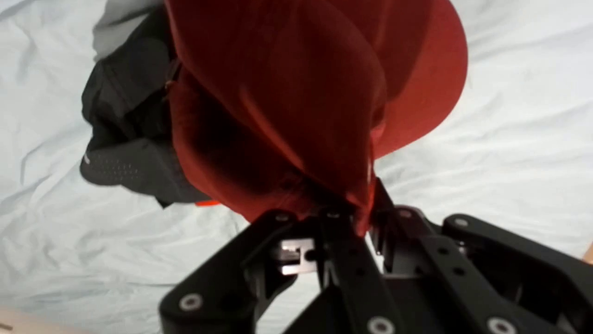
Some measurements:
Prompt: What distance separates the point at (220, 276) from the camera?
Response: 0.094 m, roughly.

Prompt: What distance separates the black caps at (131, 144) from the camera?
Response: 0.251 m, roughly.

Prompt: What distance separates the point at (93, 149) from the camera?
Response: 0.255 m, roughly.

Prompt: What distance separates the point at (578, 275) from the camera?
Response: 0.093 m, roughly.

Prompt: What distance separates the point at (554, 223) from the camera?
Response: 0.646 m, roughly.

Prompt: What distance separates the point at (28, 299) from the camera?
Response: 0.891 m, roughly.

